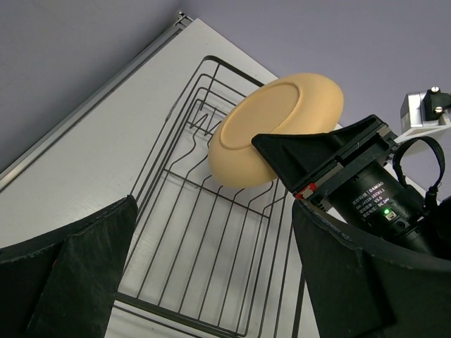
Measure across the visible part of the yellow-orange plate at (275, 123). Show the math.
Real size ≈ 18.0 cm
Edge pixels: (215, 177), (329, 79)
Size in pixels = √((329 − 215)² + (177 − 79)²) = 150 px
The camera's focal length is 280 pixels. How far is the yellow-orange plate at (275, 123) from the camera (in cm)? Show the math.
Depth = focal length × real size ÷ size in pixels = 280 × 18.0 ÷ 150 = 33.6 cm
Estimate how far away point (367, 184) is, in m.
0.228
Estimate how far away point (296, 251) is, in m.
0.513
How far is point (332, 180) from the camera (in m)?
0.233
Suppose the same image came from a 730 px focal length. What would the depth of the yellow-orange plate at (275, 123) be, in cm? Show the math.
Depth = focal length × real size ÷ size in pixels = 730 × 18.0 ÷ 150 = 87.6 cm
